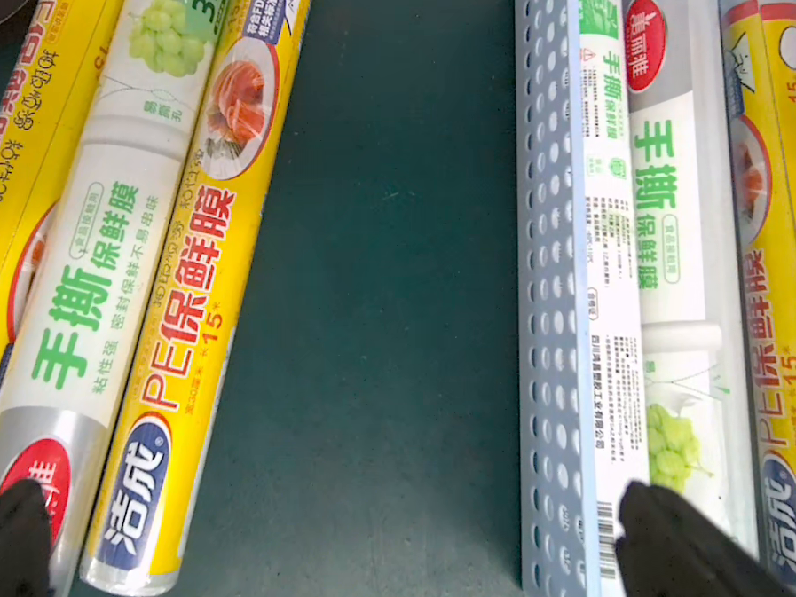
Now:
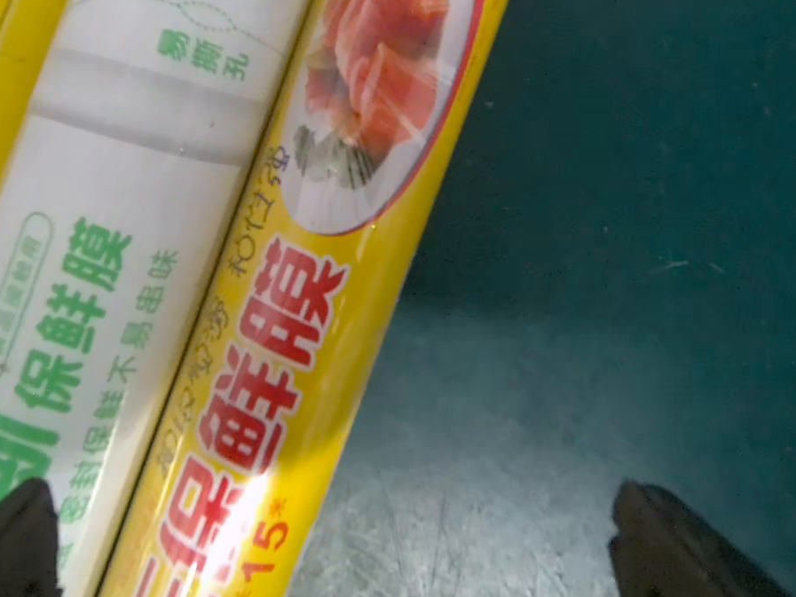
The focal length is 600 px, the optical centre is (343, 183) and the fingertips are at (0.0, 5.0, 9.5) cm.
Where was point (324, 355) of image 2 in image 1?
[230, 231]
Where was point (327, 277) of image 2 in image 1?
[227, 197]
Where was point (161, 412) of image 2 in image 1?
[156, 272]
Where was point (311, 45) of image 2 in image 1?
[207, 106]
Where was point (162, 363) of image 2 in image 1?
[154, 249]
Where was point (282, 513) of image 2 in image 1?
[218, 309]
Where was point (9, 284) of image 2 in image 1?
[84, 215]
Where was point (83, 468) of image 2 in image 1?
[122, 300]
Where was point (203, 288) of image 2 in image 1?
[170, 215]
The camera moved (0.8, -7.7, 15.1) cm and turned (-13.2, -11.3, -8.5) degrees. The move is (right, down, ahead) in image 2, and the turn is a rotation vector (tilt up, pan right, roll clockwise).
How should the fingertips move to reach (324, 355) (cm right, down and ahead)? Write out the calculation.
In image 1: (230, 231)
Lens distortion: small
Without the rotation = (230, 231) rotated by (13.2, 11.3, 8.5) degrees = (354, 84)
Disparity in y = 84 - 355 = -271 px
Pixels from centre = 84 - 183 = -99 px
Depth = (focal length · move down - pixels from centre · move ahead) / disparity = (600 · (-7.7) - (-99) · 15.1) / (-271) = (-4620 - (-1494.9)) / (-271) = -3125.1 / (-271) = 11.5 cm
Right of the camera ≈ -0.4 cm
Down from the camera ≈ 3.1 cm
From the fingertips = (right, down, depth) - fingertips = (-0.4, 3.1, 11.5) - (0.0, 5.0, 9.5) = (-0.4, -1.9, 2.0) cm
Is that point where the fingertips would close? no
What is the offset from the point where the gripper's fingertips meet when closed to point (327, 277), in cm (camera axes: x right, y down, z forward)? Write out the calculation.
In image 1: (227, 197)
Lens distortion: small
Without the rotation = (227, 197) rotated by (13.2, 11.3, 8.5) degrees = (355, 49)
Disparity in y = 49 - 277 = -228 px
Pixels from centre = 49 - 183 = -134 px
Depth = (focal length · move down - pixels from centre · move ahead) / disparity = (600 · (-7.7) - (-134) · 15.1) / (-228) = (-4620 - (-2023.4)) / (-228) = -2596.6 / (-228) = 11.4 cm
Right of the camera = (x - centre x) · depth / focal length = (327 - 343) · 11.4 / 600 = -0.3 cm
Down from the camera = (y - centre y) · depth / focal length = (277 - 183) · 11.4 / 600 = 1.8 cm
From the fingertips = (right, down, depth) - fingertips = (-0.3, 1.8, 11.4) - (0.0, 5.0, 9.5) = (-0.3, -3.2, 1.9) cm
Is that point where the fingertips would close? no
